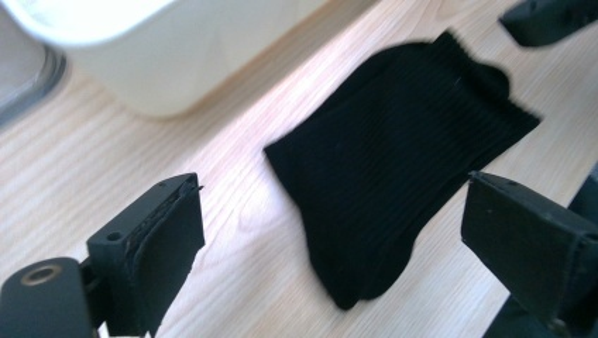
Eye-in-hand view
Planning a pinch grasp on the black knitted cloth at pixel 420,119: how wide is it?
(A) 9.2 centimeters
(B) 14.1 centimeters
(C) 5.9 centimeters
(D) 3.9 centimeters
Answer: (A)
